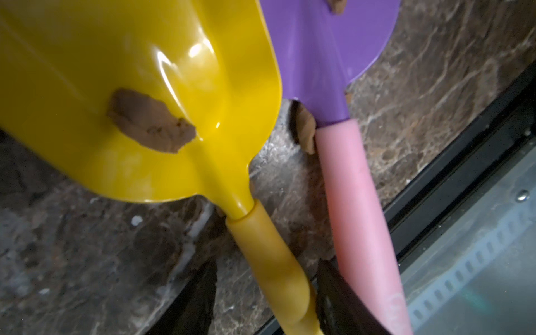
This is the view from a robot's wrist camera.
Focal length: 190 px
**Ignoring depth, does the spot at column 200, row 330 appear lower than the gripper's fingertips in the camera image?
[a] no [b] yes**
b

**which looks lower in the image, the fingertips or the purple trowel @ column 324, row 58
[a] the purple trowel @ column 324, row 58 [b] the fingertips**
b

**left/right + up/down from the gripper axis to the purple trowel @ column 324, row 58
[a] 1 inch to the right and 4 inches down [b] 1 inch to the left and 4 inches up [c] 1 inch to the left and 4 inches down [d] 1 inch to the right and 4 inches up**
d

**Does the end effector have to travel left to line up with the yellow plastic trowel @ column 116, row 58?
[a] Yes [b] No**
a

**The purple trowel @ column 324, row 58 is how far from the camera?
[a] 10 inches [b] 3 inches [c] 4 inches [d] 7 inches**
b

